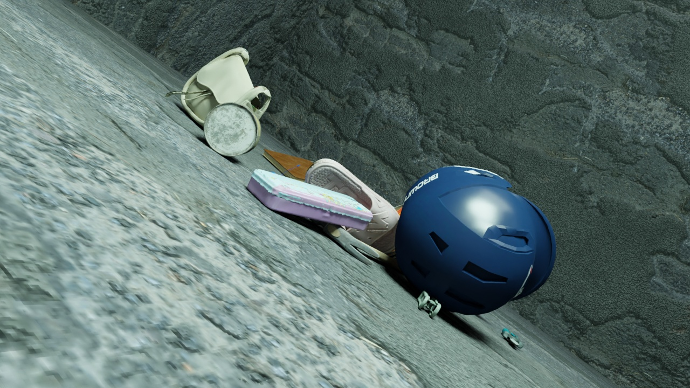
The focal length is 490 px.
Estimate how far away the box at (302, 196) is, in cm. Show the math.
Edges: (248, 184), (370, 221)
True size ≈ 19.2 cm
Apparent size = √((370 - 248)² + (221 - 184)²) = 127 px
Distance from the camera = focal length × true size / apparent size = 490 × 19.2 / 127 = 74.1 cm
